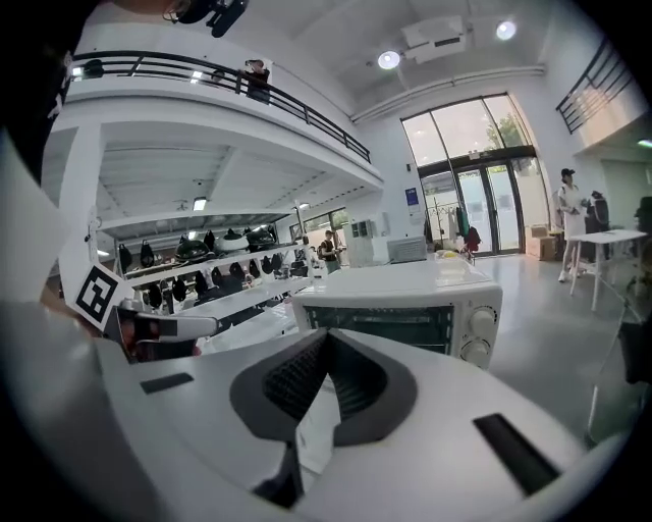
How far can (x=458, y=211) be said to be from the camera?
113.67 inches

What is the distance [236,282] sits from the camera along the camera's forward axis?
1.822m

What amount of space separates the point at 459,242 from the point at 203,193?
5.887m

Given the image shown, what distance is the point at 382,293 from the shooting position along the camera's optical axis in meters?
0.268

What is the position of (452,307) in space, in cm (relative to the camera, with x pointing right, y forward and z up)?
(20.3, 20.8, -8.3)

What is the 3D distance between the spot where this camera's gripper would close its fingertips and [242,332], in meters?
1.934

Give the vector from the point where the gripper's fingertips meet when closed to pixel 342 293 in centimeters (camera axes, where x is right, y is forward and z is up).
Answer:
(3.4, 20.6, -2.2)

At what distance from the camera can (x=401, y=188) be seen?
3847 millimetres

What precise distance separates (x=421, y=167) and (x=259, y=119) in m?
4.052

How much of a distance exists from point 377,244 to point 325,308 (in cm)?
430.3

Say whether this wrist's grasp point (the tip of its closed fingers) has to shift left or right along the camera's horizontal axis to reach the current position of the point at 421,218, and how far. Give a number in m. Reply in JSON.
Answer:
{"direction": "right", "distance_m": 2.445}

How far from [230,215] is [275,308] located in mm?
1416

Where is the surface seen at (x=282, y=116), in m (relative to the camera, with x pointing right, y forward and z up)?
(-0.573, 1.458, 1.713)

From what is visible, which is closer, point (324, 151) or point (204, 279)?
point (204, 279)

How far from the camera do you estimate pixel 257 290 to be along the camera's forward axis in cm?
176.6

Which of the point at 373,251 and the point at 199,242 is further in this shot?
the point at 373,251

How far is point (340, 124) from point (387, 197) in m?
2.393

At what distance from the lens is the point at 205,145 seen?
1414 mm

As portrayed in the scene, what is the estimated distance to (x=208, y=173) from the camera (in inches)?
79.58

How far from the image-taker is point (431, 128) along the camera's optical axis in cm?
306.4

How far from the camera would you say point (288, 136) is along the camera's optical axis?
1.652 metres

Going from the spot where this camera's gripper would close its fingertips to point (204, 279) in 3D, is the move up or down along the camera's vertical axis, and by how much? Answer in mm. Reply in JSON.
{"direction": "down", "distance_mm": 208}

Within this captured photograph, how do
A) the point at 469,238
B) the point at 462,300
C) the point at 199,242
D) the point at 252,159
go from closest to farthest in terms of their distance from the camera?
the point at 462,300, the point at 199,242, the point at 252,159, the point at 469,238

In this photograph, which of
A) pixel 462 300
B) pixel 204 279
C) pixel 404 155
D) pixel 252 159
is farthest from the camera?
pixel 404 155

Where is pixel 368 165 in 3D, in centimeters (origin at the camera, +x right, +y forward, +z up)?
(91.6, 330.2, 216.7)

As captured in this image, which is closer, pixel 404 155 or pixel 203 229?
pixel 203 229

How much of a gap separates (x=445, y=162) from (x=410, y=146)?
1070mm
